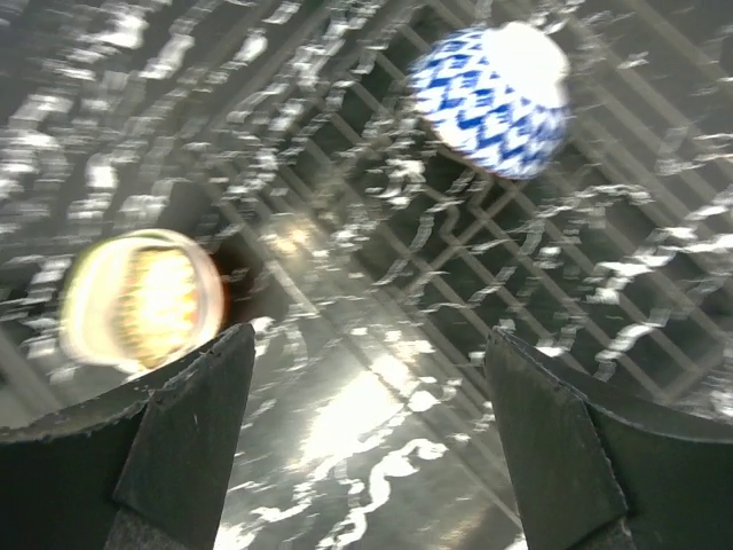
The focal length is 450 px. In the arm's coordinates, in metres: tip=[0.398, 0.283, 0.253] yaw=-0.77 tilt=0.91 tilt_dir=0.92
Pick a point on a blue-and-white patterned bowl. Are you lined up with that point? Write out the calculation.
Blue-and-white patterned bowl: pixel (487, 88)
Going straight down, the gripper lands at: (412, 311)
Gap right in the image ≈ 0.054 m
Gap up in the image ≈ 0.136 m
Image right, in the arm's axes = (cos(yaw), sin(yaw)) = (cos(-0.77), sin(-0.77)) = (0.718, -0.696)
Image up, in the arm's axes = (-sin(yaw), cos(yaw)) = (0.696, 0.718)
Move = gap right × image right + gap up × image up = 0.054 × (0.718, -0.696) + 0.136 × (0.696, 0.718) = (0.133, 0.060) m
New position = tip + move = (0.398, 0.283) + (0.133, 0.060) = (0.531, 0.343) m
Distance to move = √(0.133² + 0.060²) = 0.146 m
Lined up (within 0.02 m)? 0.146 ≥ 0.02, so no
